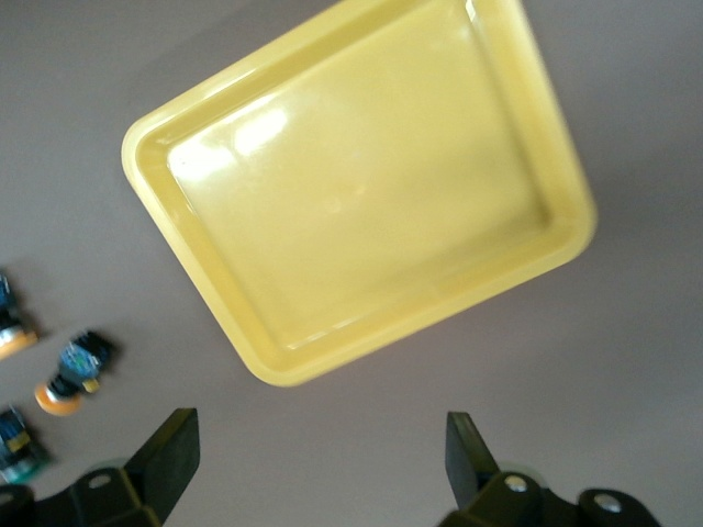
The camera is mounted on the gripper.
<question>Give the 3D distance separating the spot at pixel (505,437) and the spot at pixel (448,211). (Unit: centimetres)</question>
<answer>24.6</answer>
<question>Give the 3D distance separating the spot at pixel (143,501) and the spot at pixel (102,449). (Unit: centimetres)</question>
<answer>43.5</answer>
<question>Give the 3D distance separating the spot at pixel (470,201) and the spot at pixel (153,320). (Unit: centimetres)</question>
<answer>32.4</answer>
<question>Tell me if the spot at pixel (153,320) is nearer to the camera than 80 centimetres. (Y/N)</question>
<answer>Y.</answer>
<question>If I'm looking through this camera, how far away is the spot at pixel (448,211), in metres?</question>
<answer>0.382</answer>
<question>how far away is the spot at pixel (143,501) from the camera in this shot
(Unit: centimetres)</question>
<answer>11.1</answer>
